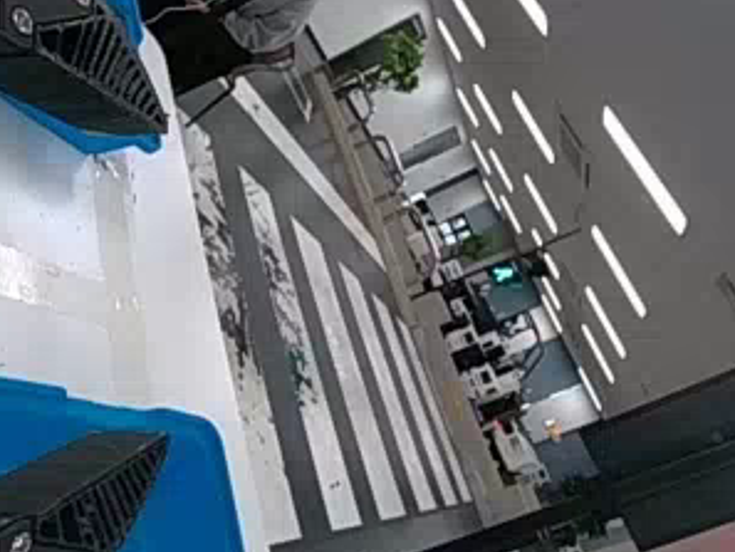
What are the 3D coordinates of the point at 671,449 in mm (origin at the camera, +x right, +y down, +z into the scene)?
(811, 463, 1427)

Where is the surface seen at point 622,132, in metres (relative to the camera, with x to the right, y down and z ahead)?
(2.118, -1.195, 4.477)

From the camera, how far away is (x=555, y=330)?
7.108 m

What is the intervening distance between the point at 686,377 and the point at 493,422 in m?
2.643

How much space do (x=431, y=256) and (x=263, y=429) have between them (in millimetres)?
4843

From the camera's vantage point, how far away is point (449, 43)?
20.946ft

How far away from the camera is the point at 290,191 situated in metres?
4.370

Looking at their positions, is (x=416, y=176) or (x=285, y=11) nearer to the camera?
(x=285, y=11)

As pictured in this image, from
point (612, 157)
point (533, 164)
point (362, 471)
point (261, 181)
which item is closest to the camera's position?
point (362, 471)

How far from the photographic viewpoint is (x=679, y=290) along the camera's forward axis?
4.787m

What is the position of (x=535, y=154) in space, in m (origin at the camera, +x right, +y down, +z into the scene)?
(2.031, -1.467, 6.517)

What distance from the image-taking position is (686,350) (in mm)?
5210

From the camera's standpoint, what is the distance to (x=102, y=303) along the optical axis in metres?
0.512

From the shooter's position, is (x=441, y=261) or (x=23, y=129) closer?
(x=23, y=129)

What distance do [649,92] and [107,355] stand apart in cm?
427.2

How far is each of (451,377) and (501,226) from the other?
6.861ft

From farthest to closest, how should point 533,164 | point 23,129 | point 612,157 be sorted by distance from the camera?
point 533,164, point 612,157, point 23,129

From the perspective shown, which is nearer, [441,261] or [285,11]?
[285,11]

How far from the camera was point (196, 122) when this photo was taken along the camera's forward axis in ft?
10.152

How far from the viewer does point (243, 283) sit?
277.3cm

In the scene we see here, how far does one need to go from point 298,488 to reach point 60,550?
7.971 ft

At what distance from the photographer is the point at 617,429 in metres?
1.540

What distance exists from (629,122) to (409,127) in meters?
2.819
